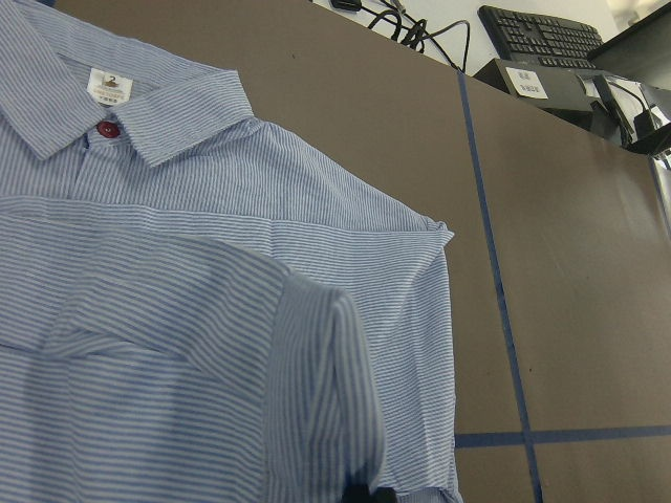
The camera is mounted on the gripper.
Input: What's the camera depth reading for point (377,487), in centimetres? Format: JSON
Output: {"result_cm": 16.3}
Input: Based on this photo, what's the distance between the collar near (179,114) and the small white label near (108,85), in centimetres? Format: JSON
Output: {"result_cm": 4.8}
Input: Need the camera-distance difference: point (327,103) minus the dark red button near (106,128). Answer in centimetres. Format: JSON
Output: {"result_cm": 12.4}
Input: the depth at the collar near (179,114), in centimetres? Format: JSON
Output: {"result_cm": 33.5}
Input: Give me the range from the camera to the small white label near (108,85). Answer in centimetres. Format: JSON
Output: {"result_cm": 32.3}
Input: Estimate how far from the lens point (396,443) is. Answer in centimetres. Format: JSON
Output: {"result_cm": 33.1}
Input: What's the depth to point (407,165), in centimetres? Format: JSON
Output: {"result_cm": 45.9}
